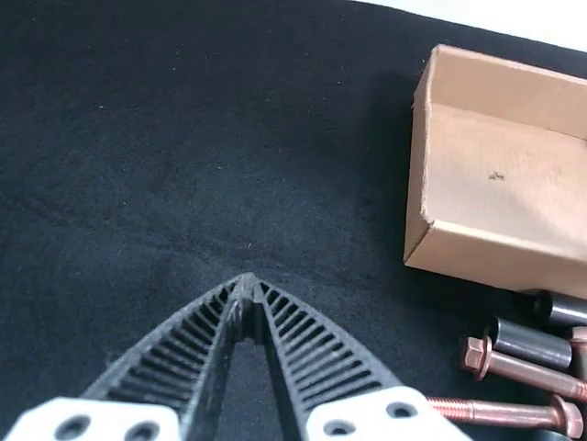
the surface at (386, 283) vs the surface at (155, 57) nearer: the surface at (386, 283)
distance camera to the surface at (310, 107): 30.6 cm
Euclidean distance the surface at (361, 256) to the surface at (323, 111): 12.3 cm
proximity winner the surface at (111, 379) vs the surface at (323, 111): the surface at (111, 379)
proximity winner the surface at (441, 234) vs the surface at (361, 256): the surface at (441, 234)
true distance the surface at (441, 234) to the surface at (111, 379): 15.4 cm
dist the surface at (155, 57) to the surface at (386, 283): 24.0 cm
